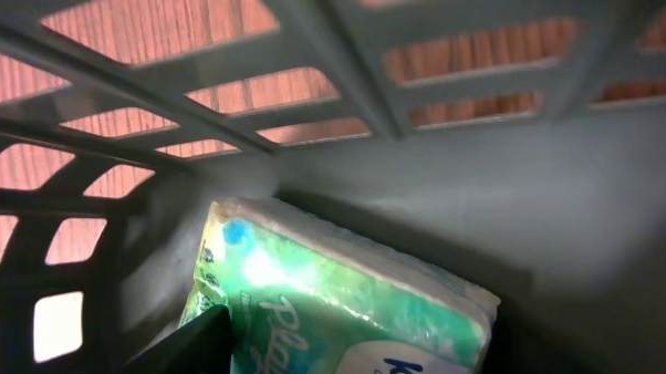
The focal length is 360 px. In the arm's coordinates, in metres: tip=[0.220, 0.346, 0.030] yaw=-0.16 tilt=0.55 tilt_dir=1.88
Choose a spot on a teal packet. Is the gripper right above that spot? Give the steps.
Teal packet: at (362, 324)
Spot straight below the gripper: (349, 327)
Error right in the picture ~ 0.008 m
Error up in the picture ~ 0.007 m
Picture right, in the arm's axes = (cos(yaw), sin(yaw)) = (cos(-0.16), sin(-0.16)) = (0.987, -0.159)
Picture up, in the arm's axes = (-sin(yaw), cos(yaw)) = (0.159, 0.987)
Move = error right * picture right + error up * picture up = 0.008 * (0.987, -0.159) + 0.007 * (0.159, 0.987) = (0.009, 0.006) m
New position = tip + move = (0.220, 0.346) + (0.009, 0.006) = (0.229, 0.352) m
Length of the move = sqrt(0.009**2 + 0.006**2) = 0.011 m
Lined up (within 0.02 m)? 0.011 < 0.02, so yes
